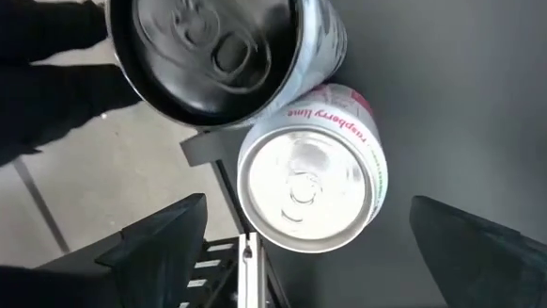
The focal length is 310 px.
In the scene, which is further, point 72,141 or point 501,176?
point 72,141

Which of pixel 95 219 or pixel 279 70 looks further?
pixel 95 219

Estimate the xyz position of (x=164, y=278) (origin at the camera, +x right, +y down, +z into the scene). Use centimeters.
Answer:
(-2.7, 3.1, 7.6)

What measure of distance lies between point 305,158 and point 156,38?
6.7cm

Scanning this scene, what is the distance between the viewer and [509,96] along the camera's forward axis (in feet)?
0.67

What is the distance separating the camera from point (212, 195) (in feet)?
4.27

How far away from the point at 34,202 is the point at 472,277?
6.866 ft

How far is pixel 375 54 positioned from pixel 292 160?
0.479ft

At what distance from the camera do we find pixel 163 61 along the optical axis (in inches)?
3.36

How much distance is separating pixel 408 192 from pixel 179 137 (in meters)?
1.12

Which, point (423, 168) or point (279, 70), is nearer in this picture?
point (279, 70)

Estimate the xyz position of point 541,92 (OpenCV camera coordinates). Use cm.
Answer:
(17.8, -4.1, 19.6)

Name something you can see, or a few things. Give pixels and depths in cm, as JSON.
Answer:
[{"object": "black-topped can", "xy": [215, 46], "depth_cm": 7.8}]

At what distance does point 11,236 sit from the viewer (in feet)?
5.98

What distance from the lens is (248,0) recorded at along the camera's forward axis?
73mm

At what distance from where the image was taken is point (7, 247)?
6.113 ft

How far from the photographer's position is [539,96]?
0.20m

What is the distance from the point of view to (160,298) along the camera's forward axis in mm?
75
